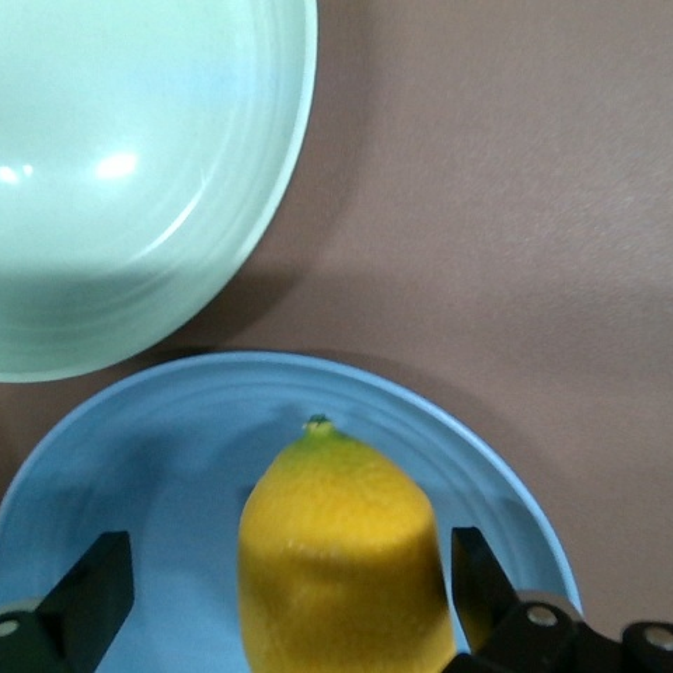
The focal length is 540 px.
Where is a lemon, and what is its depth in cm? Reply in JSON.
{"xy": [342, 592], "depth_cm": 12.9}
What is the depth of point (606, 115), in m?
0.162
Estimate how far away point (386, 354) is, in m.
0.181
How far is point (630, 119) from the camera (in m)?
0.161
